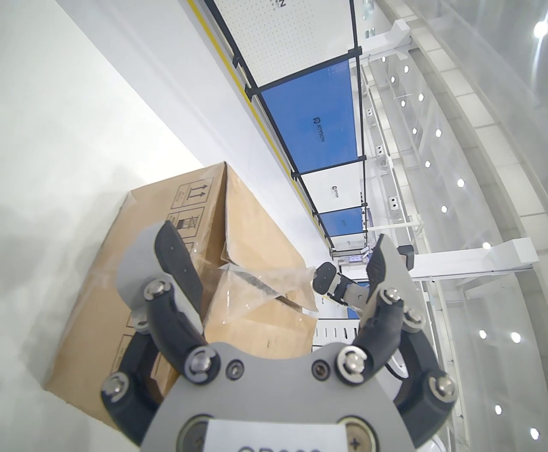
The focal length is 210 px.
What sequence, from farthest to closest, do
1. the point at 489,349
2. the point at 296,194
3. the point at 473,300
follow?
the point at 473,300, the point at 489,349, the point at 296,194

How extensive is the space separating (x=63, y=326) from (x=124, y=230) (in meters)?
0.115

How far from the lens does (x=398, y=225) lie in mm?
5484

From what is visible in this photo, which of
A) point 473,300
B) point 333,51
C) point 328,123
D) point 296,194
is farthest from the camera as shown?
point 473,300

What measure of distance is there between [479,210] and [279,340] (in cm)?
605.1

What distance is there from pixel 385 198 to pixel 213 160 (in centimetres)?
554.1

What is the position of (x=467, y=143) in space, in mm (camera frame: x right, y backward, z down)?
(4267, -4321, -1866)

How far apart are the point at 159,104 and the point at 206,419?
1328 millimetres

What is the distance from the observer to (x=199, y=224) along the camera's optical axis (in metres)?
0.187

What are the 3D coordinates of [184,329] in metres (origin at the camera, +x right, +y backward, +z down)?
(-0.032, -0.069, 0.036)

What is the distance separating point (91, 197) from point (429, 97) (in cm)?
709.0

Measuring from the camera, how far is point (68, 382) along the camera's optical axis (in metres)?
0.158

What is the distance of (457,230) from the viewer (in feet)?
16.399

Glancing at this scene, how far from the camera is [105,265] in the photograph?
21.5cm

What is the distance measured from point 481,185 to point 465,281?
2.632 m

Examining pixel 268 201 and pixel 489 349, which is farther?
pixel 489 349

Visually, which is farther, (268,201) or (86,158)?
(268,201)

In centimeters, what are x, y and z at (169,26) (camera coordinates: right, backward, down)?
(-64.1, -112.0, -118.1)

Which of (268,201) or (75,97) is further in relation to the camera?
(268,201)

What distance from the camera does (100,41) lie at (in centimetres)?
76.8

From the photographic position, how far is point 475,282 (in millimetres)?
4850

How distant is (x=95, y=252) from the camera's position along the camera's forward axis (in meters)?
0.235

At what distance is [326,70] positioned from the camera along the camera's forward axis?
1.823 m
